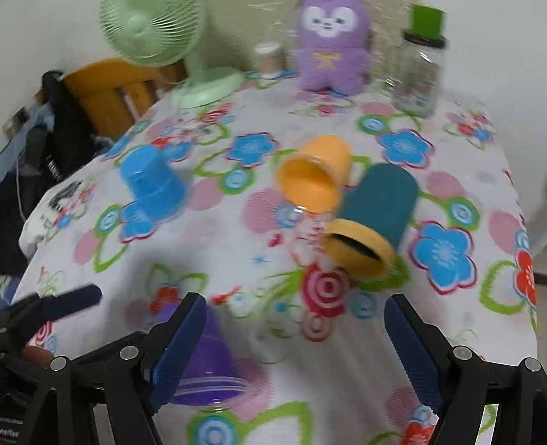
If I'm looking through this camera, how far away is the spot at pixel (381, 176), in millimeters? It's 243 millimeters away.
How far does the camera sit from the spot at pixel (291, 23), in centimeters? Looks like 44.8 centimeters.
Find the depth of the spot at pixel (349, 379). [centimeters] I'd estimate 18.7 centimeters.
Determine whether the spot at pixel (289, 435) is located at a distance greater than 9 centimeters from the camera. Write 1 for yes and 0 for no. 1
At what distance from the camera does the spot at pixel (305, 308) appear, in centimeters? Around 23.2 centimeters.
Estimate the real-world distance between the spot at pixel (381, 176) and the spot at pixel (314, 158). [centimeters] That's roughly 6.8 centimeters.
